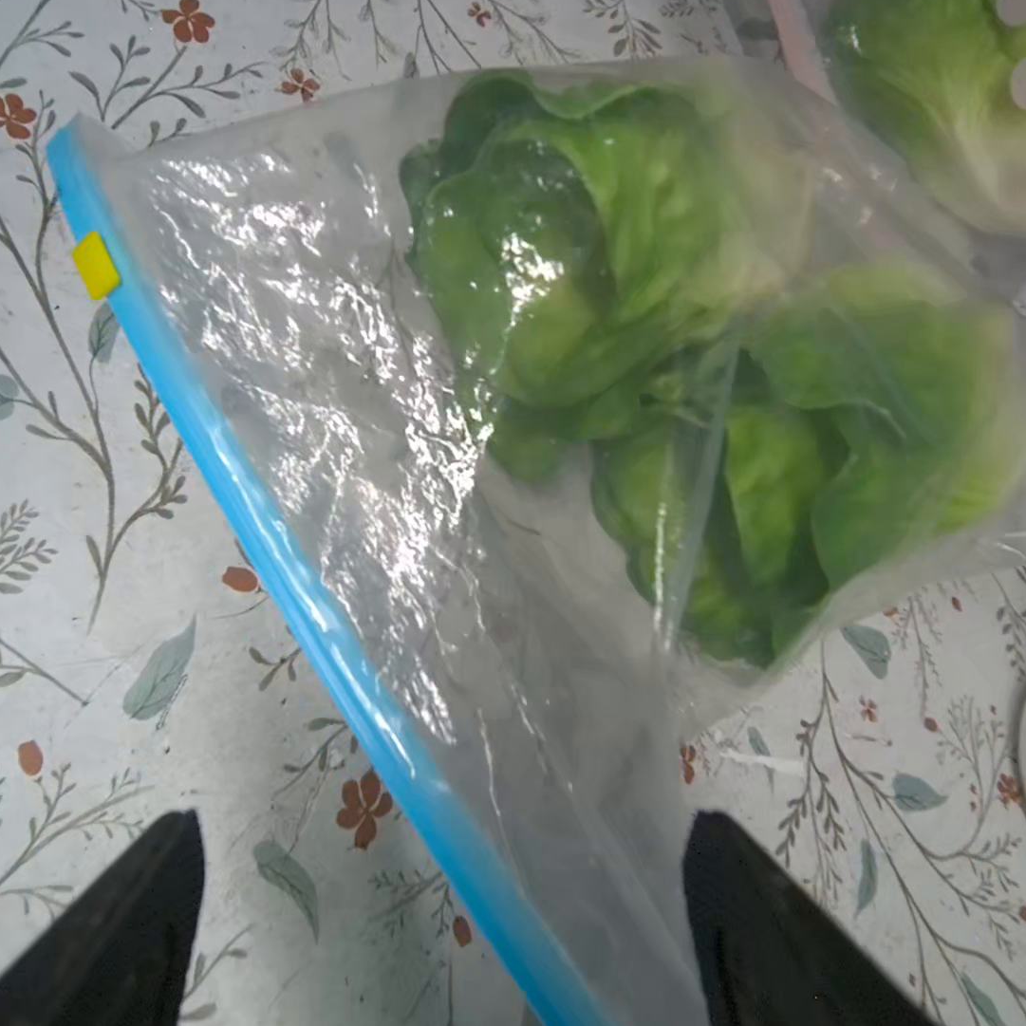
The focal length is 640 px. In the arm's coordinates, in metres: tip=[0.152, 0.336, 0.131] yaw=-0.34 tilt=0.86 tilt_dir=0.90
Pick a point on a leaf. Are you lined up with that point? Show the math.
Leaf: at (282, 870)
Where the gripper would land if it went straight down: (324, 785)
Offset right in the image ≈ -0.010 m
Offset up in the image ≈ -0.022 m
Image right, in the arm's axes = (cos(yaw), sin(yaw)) = (cos(-0.34), sin(-0.34)) = (0.943, -0.333)
Image up, in the arm's axes = (-sin(yaw), cos(yaw)) = (0.333, 0.943)
Move = offset right × image right + offset up × image up = -0.010 × (0.943, -0.333) + (-0.022) × (0.333, 0.943) = (-0.017, -0.017) m
Goal = tip + move = (0.152, 0.336) + (-0.017, -0.017) = (0.135, 0.319) m
Length of the move = √((-0.017)² + (-0.017)²) = 0.024 m
Lined up (within 0.02 m)? 0.024 ≥ 0.02, so no
